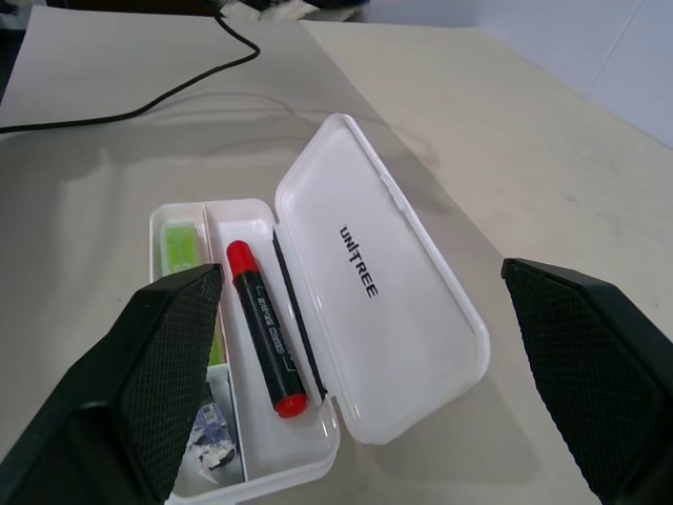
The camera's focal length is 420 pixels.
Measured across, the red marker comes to 0.017 m.
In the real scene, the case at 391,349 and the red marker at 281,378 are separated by 0.060 m, point to point.
